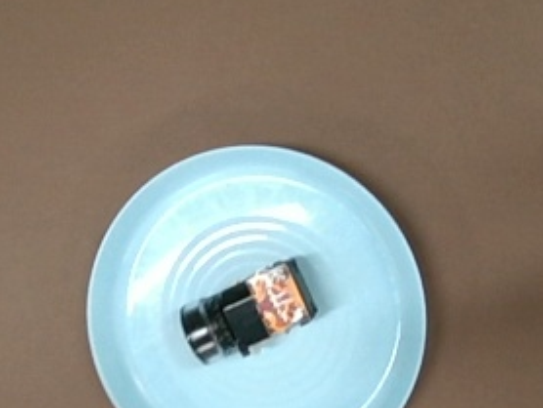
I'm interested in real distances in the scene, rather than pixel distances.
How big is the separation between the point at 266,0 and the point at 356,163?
0.318 ft

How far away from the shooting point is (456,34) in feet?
1.304

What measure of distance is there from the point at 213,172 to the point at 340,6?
108 millimetres

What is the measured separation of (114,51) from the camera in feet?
1.414

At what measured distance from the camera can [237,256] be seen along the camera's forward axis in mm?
413

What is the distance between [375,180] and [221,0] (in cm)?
12.6

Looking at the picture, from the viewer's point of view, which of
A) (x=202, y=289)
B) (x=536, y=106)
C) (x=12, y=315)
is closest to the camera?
(x=536, y=106)

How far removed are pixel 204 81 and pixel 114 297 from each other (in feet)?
0.421

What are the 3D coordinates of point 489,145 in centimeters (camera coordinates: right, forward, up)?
(11.2, 39.4, 2.9)

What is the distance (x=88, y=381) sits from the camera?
17.16 inches

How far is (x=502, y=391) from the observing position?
393 mm

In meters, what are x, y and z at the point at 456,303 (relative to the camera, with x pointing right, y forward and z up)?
(0.098, 0.398, -0.053)

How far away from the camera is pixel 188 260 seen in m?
0.418

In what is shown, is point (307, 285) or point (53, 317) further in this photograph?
point (53, 317)

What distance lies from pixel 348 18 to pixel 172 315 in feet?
0.603

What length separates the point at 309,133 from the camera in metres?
0.412

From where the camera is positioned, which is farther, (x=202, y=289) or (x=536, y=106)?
(x=202, y=289)

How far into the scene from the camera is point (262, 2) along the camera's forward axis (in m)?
0.416

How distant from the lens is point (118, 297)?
421mm

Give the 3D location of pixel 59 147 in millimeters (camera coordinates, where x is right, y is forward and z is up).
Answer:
(-120, 437, 31)

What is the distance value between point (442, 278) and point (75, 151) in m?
0.215

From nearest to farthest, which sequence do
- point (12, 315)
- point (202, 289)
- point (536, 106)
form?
point (536, 106)
point (202, 289)
point (12, 315)
